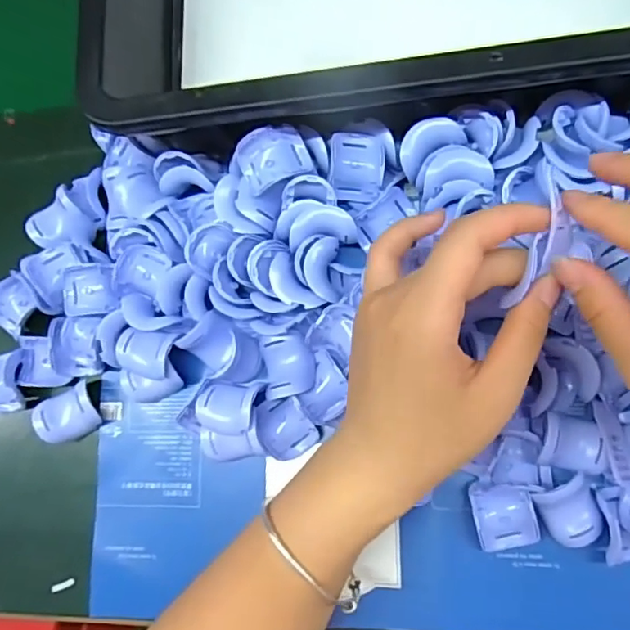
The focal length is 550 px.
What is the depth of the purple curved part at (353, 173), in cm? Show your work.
Opposite edges: (356, 133), (356, 204)
Real span ≈ 4.0 cm
Span in pixels = 204 - 133 = 71 px
Distance from the camera = focal length * real span / span in pixels = 550 * 4.0 / 71 = 31.0 cm
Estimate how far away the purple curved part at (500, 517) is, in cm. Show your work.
Opposite edges: (476, 482), (492, 552)
Real span ≈ 3.8 cm
Span in pixels = sqrt((492 - 476)^2 + (552 - 482)^2) = 72 px
Distance from the camera = focal length * real span / span in pixels = 550 * 3.8 / 72 = 29.0 cm
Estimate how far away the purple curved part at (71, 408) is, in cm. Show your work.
Opposite edges: (36, 434), (92, 403)
Real span ≈ 3.9 cm
Span in pixels = sqrt((92 - 36)^2 + (434 - 403)^2) = 64 px
Distance from the camera = focal length * real span / span in pixels = 550 * 3.9 / 64 = 33.5 cm
